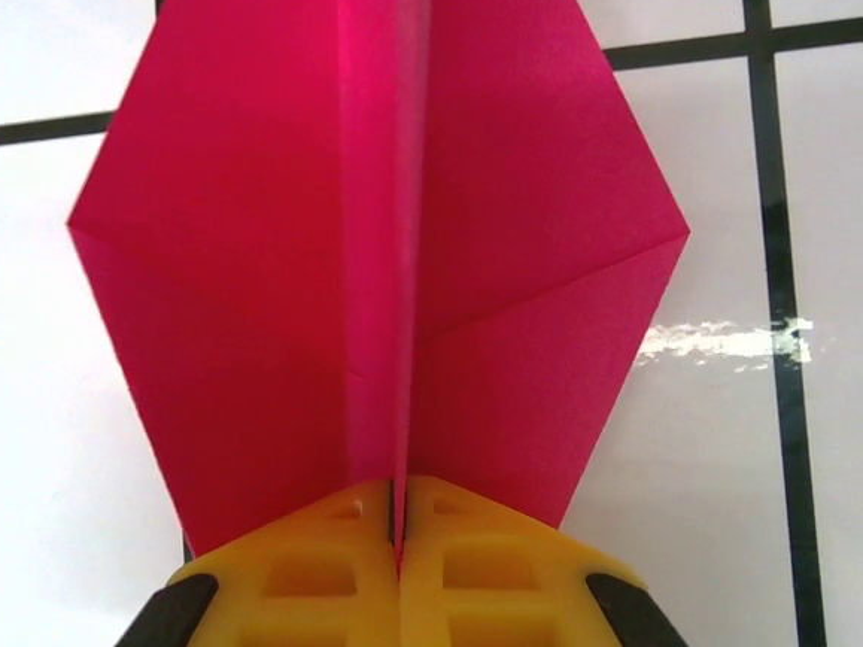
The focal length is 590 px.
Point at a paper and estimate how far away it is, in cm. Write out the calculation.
Location: (377, 222)
Opposite edges: (80, 251), (674, 204)
Span in the image = √((674 - 80)² + (251 - 204)²) = 596 px
Actual span ≈ 10.2 cm
Depth = focal length · actual span / span in the image = 590 · 10.2 / 596 = 10.1 cm
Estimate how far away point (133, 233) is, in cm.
10.4
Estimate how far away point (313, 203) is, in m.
0.100
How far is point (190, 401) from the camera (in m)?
0.101
